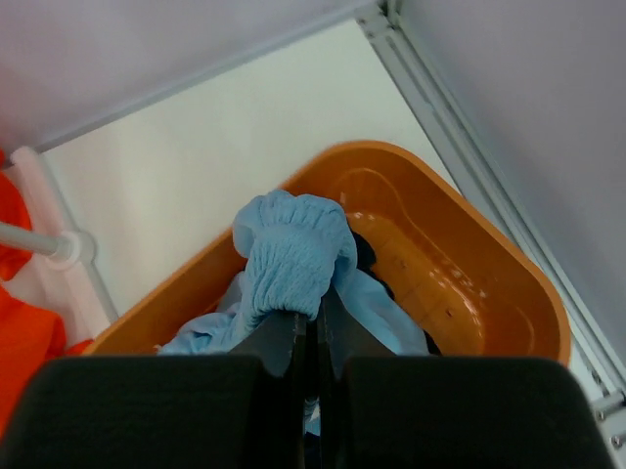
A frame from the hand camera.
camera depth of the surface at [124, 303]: 50.6 cm
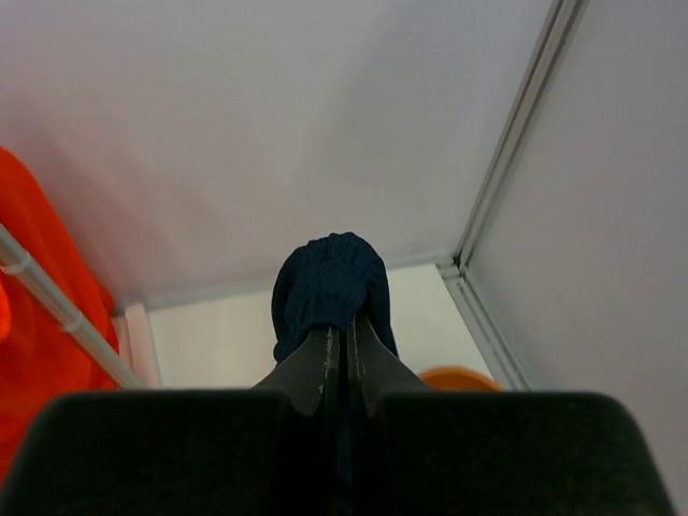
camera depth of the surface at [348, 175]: 65.0 cm
